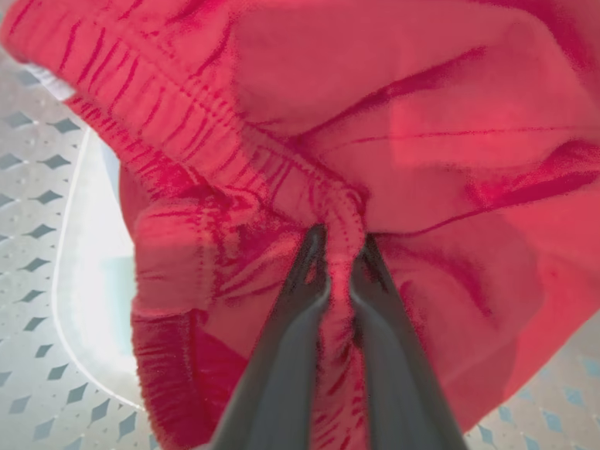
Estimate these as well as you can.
For the log: distance between point (45,163) and point (76,400) (cm)? Just the number. 8.8
what's the real distance point (16,284) to point (49,335)
Answer in cm. Just the number. 2.6
Which one is more distant from the lens: point (45,163) or point (49,335)? point (49,335)
